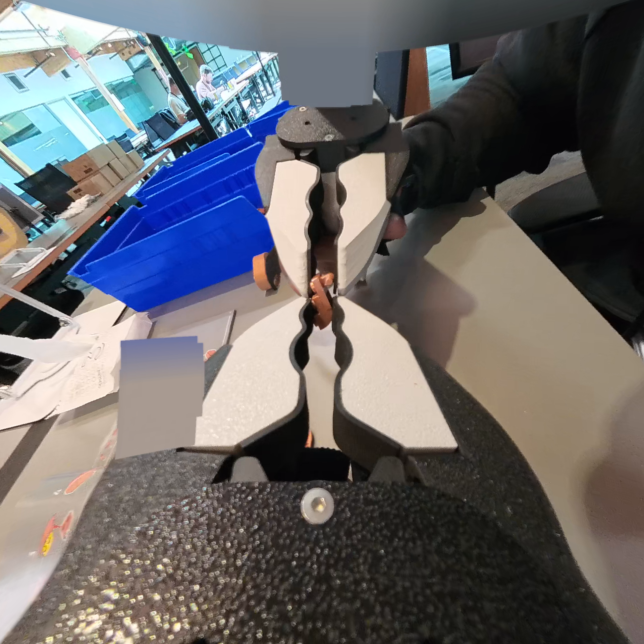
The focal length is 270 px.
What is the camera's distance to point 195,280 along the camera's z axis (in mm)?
403

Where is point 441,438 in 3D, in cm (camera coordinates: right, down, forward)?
(2.9, 2.8, 6.5)

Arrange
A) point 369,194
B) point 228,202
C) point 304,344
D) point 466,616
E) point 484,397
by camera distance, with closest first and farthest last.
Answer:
point 466,616 → point 304,344 → point 369,194 → point 484,397 → point 228,202

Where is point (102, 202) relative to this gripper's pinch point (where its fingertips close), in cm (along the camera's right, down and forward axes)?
(-165.0, -89.0, 188.6)

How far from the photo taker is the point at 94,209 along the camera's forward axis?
6.373ft

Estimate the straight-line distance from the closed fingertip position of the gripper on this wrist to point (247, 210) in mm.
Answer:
232

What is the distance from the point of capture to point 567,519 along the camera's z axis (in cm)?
13.2

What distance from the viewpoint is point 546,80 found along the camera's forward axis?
250 mm

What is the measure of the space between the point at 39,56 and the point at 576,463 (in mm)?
8452

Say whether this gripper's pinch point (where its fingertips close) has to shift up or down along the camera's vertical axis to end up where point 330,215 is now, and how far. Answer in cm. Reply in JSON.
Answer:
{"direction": "up", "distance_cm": 6.6}

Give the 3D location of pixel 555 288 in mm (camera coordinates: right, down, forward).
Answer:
(181, -26, 209)

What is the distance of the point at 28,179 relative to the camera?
7.227ft

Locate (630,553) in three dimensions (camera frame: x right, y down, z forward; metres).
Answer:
(0.136, 0.102, 0.119)

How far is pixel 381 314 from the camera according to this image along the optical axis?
25.6cm

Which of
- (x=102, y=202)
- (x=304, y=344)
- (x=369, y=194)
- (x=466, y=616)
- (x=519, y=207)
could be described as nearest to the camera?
(x=466, y=616)

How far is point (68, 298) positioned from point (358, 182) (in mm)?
2429

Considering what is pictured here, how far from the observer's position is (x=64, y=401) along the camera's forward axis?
13.23 inches

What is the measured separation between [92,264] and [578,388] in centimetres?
51.0

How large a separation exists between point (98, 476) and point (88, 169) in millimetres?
3022

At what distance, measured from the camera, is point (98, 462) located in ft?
0.862

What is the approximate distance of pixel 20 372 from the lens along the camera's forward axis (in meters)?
1.671

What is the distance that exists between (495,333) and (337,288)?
0.147 meters

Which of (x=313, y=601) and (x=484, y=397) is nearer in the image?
(x=313, y=601)

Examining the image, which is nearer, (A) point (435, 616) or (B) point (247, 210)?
(A) point (435, 616)

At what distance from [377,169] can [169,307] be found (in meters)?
0.384

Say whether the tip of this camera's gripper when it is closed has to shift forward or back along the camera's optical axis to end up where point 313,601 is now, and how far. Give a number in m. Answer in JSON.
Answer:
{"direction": "back", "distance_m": 0.104}

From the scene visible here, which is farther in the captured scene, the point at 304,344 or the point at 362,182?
the point at 362,182
